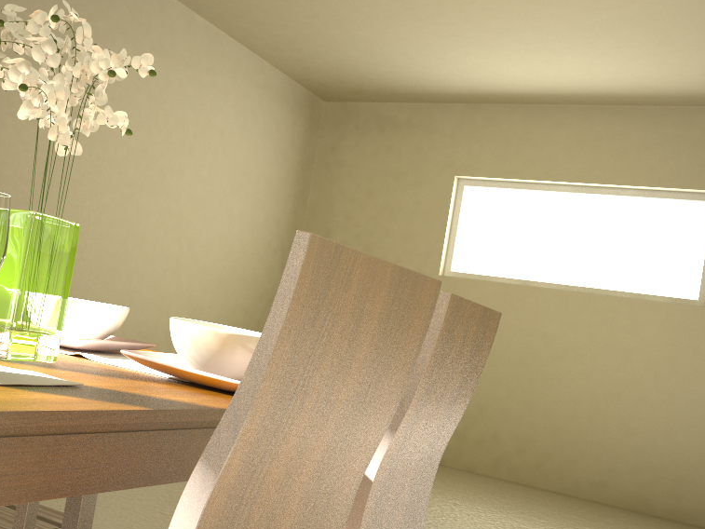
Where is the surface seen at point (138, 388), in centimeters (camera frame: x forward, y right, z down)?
(125, -33, 19)

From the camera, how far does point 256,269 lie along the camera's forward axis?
6.93 m

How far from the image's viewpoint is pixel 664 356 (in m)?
6.06

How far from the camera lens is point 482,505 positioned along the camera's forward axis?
5.20m

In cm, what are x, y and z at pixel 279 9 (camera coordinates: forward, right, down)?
(560, -49, -171)

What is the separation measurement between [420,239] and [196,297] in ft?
6.52

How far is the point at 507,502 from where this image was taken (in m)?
5.46

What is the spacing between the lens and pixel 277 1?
546cm

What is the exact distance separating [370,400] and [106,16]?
15.5 feet

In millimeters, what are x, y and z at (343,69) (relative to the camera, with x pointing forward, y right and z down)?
(6641, -77, -1551)

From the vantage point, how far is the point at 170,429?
109 cm

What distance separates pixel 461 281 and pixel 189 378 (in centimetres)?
552

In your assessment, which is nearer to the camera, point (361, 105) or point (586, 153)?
point (586, 153)

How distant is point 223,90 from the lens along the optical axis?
20.6 feet

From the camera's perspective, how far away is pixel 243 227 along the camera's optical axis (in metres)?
6.70

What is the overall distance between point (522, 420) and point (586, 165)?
2038 mm

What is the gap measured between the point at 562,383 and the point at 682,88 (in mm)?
2281

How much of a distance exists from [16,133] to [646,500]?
4876 mm

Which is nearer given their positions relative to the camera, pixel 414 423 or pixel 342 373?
pixel 342 373

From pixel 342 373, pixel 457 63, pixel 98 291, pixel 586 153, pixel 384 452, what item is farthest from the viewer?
pixel 586 153

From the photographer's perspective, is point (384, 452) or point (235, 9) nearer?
point (384, 452)

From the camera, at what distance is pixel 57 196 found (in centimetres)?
493

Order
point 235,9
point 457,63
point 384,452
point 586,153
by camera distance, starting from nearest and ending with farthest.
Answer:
point 384,452 < point 235,9 < point 457,63 < point 586,153
